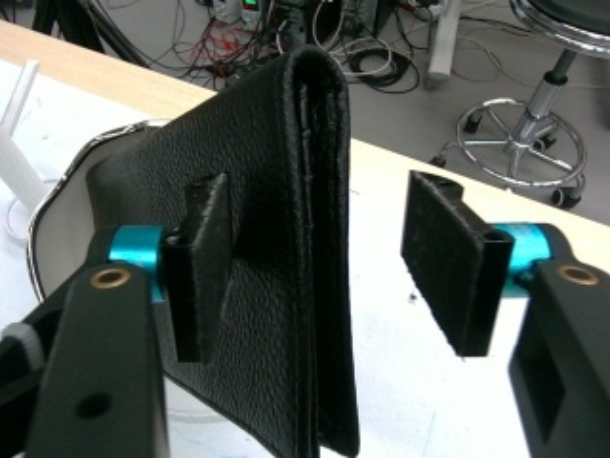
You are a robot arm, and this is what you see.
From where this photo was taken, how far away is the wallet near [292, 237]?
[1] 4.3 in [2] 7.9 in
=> 1
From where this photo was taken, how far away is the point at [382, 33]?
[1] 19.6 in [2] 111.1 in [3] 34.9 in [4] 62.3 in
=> 4
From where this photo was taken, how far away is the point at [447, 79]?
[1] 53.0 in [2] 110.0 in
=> 1
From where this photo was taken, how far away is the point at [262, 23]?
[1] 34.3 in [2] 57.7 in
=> 2
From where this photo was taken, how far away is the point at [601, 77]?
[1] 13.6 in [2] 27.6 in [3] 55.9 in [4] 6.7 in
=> 3
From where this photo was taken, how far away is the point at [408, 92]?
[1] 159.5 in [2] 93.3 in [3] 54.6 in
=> 3
